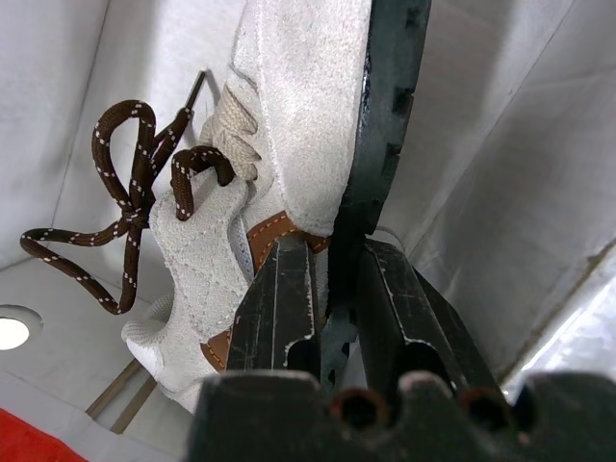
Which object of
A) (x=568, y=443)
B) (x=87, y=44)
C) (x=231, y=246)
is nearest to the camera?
(x=568, y=443)

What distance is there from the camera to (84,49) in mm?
168

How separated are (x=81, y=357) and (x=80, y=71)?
0.135 meters

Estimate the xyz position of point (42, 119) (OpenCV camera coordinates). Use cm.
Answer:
(-12.2, -5.2, 17.6)

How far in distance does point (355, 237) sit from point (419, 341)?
3.1 centimetres

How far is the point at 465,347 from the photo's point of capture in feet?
0.209

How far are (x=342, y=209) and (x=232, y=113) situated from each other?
0.043 m

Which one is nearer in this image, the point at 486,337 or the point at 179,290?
the point at 486,337

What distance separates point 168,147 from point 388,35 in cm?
9.2

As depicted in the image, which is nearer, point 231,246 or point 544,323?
point 544,323

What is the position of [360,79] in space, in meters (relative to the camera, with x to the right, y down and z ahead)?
(0.011, -0.030, 0.074)

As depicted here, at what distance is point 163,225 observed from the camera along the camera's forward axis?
0.116 m

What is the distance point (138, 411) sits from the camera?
172mm

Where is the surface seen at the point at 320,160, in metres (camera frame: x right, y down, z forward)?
(0.004, -0.015, 0.082)

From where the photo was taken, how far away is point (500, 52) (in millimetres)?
136

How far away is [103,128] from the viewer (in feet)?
0.377

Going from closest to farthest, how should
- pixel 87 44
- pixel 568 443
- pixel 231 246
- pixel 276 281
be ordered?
1. pixel 568 443
2. pixel 276 281
3. pixel 231 246
4. pixel 87 44

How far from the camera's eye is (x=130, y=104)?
116 millimetres

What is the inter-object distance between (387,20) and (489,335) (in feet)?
0.214

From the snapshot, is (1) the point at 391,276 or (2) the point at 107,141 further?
(2) the point at 107,141

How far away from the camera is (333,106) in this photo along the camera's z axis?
0.078 meters

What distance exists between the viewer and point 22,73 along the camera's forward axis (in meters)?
0.164
